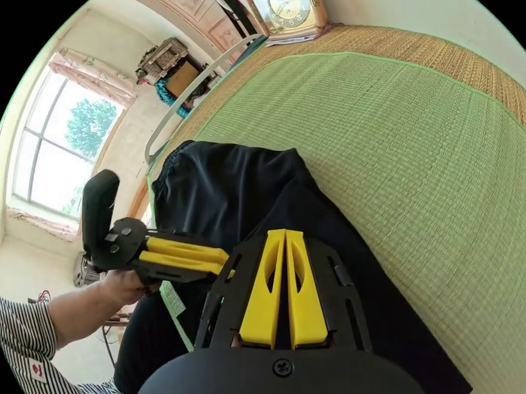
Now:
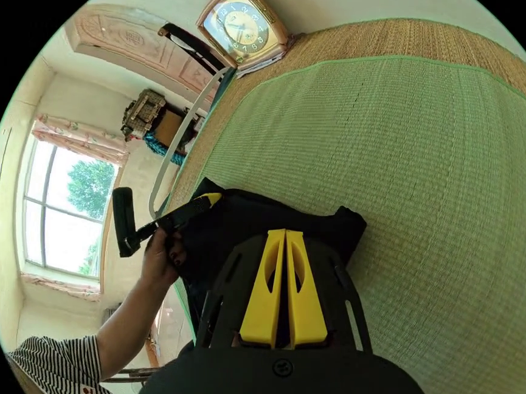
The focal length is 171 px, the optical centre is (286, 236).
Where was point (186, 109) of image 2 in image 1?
[206, 64]
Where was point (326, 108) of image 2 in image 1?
[339, 91]
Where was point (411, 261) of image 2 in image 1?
[379, 231]
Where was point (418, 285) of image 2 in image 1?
[381, 254]
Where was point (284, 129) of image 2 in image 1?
[295, 99]
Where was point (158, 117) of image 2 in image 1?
[175, 67]
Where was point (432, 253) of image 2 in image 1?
[399, 229]
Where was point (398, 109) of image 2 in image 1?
[402, 107]
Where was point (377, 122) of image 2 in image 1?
[379, 112]
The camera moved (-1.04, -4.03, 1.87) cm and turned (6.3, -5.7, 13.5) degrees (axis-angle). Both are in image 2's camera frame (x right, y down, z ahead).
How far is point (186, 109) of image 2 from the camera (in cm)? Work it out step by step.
Same point in image 1: (206, 64)
Lens distortion: too large to triangulate
Estimated depth ≈ 146.4 cm
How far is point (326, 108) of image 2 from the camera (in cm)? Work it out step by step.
Same point in image 1: (339, 91)
Lens distortion: too large to triangulate
Estimated depth ≈ 26.0 cm
